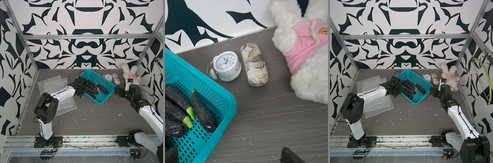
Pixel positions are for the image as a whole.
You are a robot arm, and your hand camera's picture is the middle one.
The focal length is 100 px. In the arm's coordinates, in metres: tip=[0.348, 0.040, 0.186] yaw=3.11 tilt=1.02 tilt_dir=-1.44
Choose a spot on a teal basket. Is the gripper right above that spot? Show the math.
Teal basket: at (229, 102)
Where the gripper would land: (252, 156)
Gap right in the picture ~ -0.026 m
Gap up in the picture ~ 0.082 m
Picture right, in the arm's axes = (cos(yaw), sin(yaw)) = (cos(3.11), sin(3.11)) = (-1.000, 0.032)
Picture up, in the arm's axes = (-sin(yaw), cos(yaw)) = (-0.032, -1.000)
Move = gap right * picture right + gap up * picture up = -0.026 * (-1.000, 0.032) + 0.082 * (-0.032, -1.000) = (0.023, -0.083) m
Target = tip + move = (0.348, 0.040) + (0.023, -0.083) = (0.371, -0.043) m
Length of the move = sqrt(0.023**2 + (-0.083)**2) = 0.086 m
Lined up (within 0.02 m)? 0.086 >= 0.02, so no
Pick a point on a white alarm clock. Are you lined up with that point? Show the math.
White alarm clock: at (227, 65)
Where the gripper would land: (252, 156)
Gap right in the picture ~ -0.050 m
Gap up in the picture ~ 0.230 m
Picture right, in the arm's axes = (cos(yaw), sin(yaw)) = (cos(3.11), sin(3.11)) = (-1.000, 0.032)
Picture up, in the arm's axes = (-sin(yaw), cos(yaw)) = (-0.032, -1.000)
Move = gap right * picture right + gap up * picture up = -0.050 * (-1.000, 0.032) + 0.230 * (-0.032, -1.000) = (0.043, -0.232) m
Target = tip + move = (0.348, 0.040) + (0.043, -0.232) = (0.391, -0.192) m
Length of the move = sqrt(0.043**2 + (-0.232)**2) = 0.236 m
Lined up (within 0.02 m)? 0.236 >= 0.02, so no
